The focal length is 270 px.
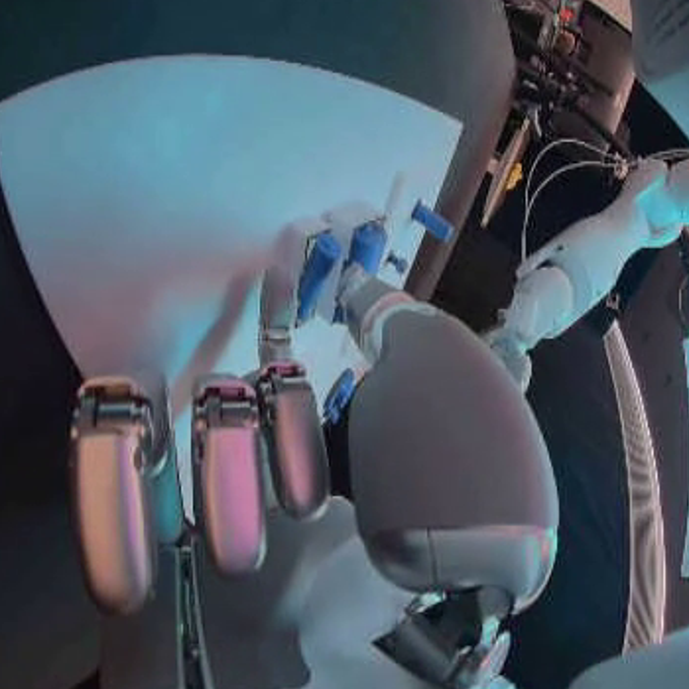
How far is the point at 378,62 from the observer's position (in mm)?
117

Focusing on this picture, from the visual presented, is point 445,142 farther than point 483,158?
No

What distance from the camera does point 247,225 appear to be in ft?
0.359

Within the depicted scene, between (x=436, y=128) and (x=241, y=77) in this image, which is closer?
(x=241, y=77)

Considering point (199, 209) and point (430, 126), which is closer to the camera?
point (199, 209)

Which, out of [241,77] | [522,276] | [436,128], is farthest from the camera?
[522,276]

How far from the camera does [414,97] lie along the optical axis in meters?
0.161

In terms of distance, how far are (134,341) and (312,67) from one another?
0.391ft

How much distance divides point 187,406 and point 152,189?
0.099m

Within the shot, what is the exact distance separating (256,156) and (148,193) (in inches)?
1.81

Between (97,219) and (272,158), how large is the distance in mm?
73

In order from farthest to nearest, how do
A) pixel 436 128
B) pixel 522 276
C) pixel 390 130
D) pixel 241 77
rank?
1. pixel 522 276
2. pixel 436 128
3. pixel 390 130
4. pixel 241 77

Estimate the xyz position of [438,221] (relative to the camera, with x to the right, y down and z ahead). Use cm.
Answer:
(9.2, -9.6, 23.9)

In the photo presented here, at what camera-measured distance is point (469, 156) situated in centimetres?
37.1

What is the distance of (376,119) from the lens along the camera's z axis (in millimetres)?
143

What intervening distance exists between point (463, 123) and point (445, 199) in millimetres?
110

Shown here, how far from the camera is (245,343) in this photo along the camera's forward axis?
151mm

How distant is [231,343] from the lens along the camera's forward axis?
0.459 ft

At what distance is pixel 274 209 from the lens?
0.390 feet

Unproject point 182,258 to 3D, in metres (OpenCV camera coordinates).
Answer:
(-0.063, -0.027, 0.089)

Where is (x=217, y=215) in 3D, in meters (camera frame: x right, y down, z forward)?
(-0.051, -0.042, 0.094)

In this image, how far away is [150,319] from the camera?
0.089 metres

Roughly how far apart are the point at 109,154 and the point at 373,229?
14.2 cm
